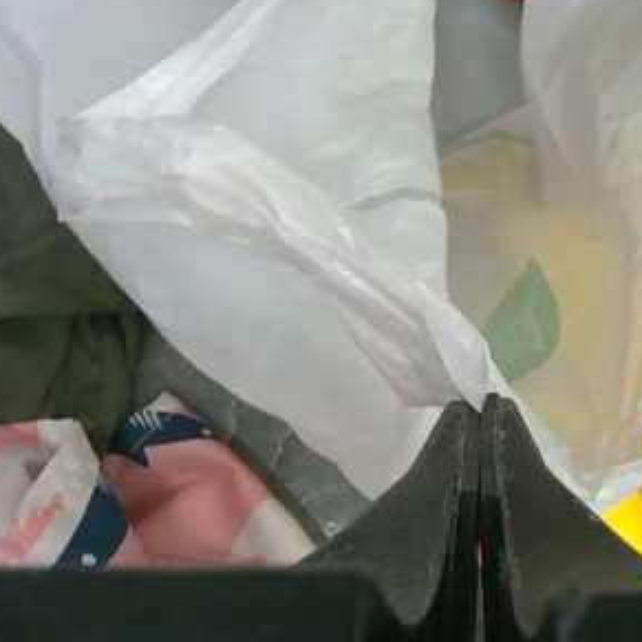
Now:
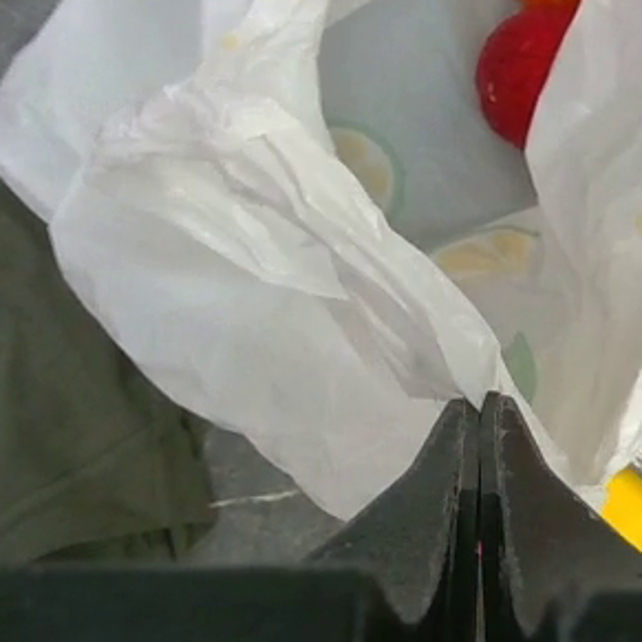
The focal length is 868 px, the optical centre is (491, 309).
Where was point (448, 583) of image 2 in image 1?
on the gripper
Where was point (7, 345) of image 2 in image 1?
out of view
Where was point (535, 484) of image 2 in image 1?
on the gripper
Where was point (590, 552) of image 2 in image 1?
on the gripper
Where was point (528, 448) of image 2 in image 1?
on the gripper
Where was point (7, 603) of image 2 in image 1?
on the gripper
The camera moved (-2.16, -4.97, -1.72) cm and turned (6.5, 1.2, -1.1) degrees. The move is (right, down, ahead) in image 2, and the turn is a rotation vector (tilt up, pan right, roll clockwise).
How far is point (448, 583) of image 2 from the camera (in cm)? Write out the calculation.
In image 1: it moves with the camera, so can't triangulate
Depth: about 7.5 cm
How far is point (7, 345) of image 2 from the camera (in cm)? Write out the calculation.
In image 1: out of view, so can't triangulate
Depth: about 33.8 cm
